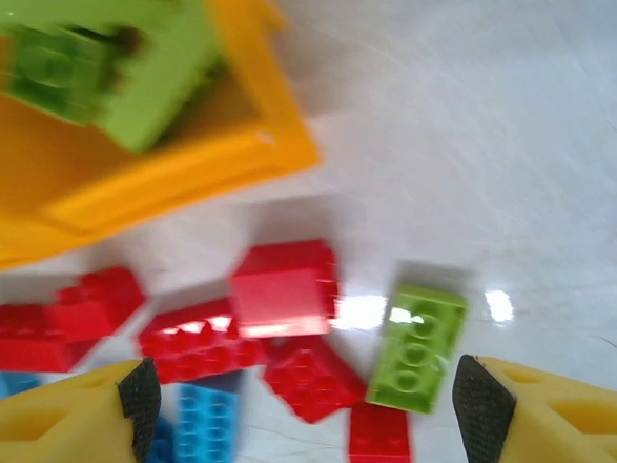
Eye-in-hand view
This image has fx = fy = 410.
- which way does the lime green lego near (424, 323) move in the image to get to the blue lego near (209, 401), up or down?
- down
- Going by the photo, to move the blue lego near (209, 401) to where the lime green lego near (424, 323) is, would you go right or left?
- right
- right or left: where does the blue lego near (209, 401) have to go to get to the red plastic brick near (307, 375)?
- right
